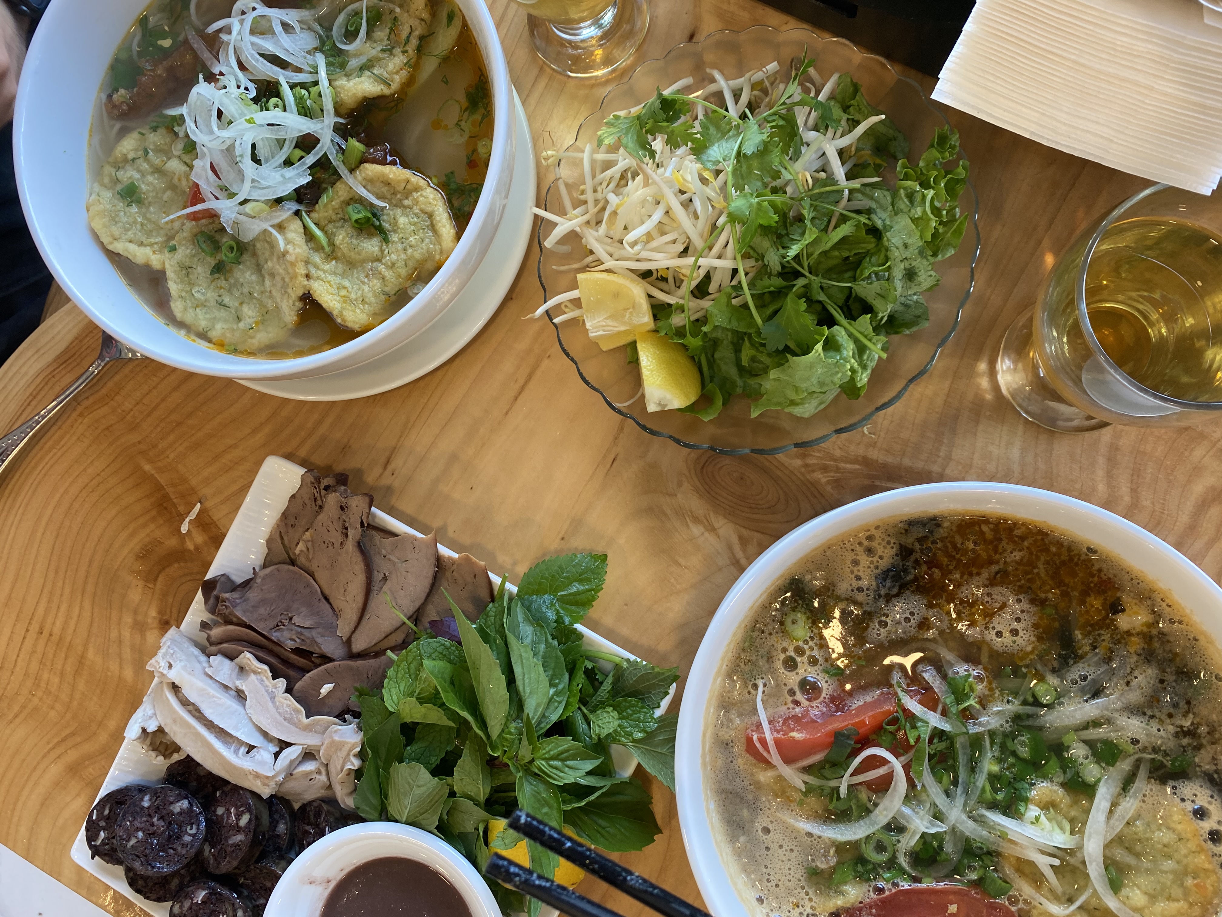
width of the scalloped glass bowl at (737, 411) in scene - 7.2 inches
the fried fish cake at (374, 257) grip opening - 2.7 inches
the tomato slice at (825, 725) tip-to-tip length - 3.2 inches
distance from camera to the white saucer under bowl at (455, 316) - 18.4 inches
width of the sliced white onion at (871, 818) - 1.3 inches
